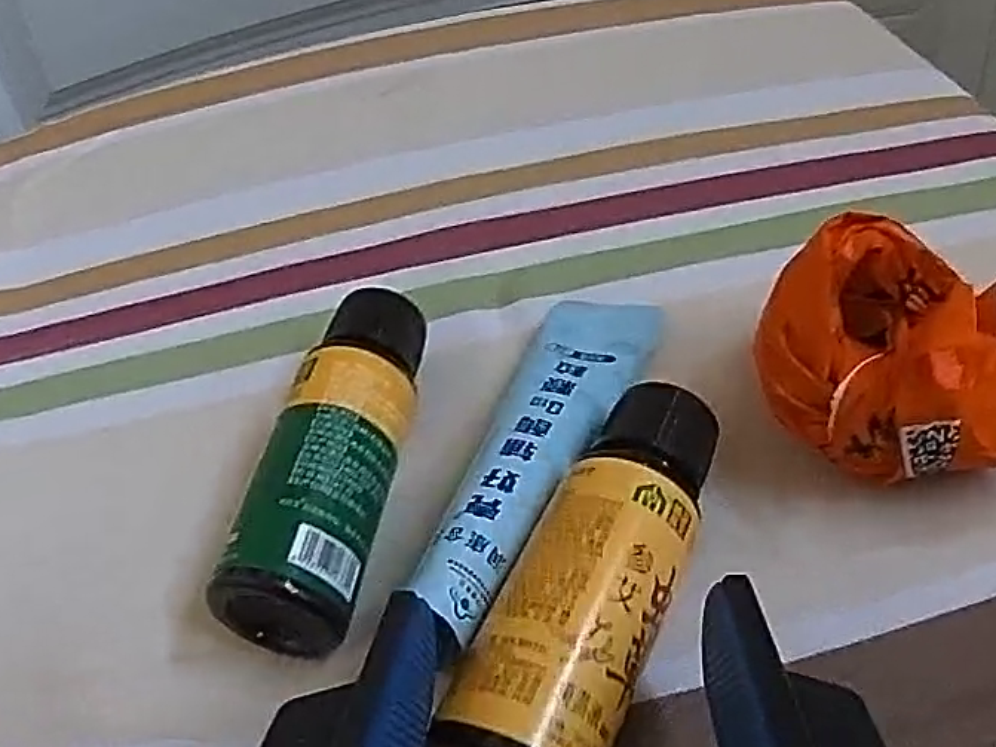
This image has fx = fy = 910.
In standard pixel coordinates, does the yellow bottle seen at (578, 594) have a larger x-coordinate than the green bottle seen at (318, 475)?
Answer: yes
Suppose someone rolled the green bottle seen at (318, 475) directly at the pale blue tube. Would it head toward the left or right of the photo?
Answer: right
